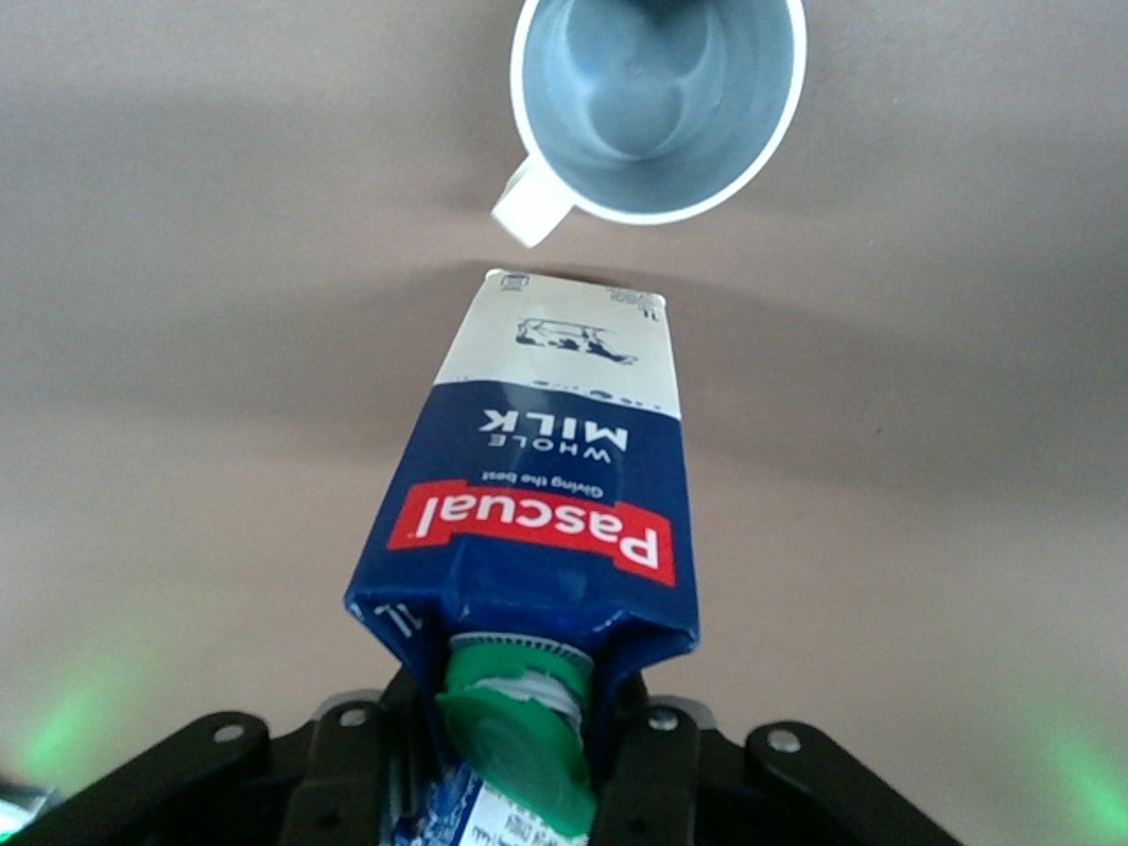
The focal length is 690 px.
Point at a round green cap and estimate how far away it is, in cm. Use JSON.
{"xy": [515, 741], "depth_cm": 11.5}
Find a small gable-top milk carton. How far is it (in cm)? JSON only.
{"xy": [538, 503], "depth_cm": 13.7}
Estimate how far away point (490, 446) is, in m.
0.152
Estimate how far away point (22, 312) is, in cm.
33.4
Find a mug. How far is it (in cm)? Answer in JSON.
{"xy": [656, 103], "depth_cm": 27.6}
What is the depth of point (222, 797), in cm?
10.2
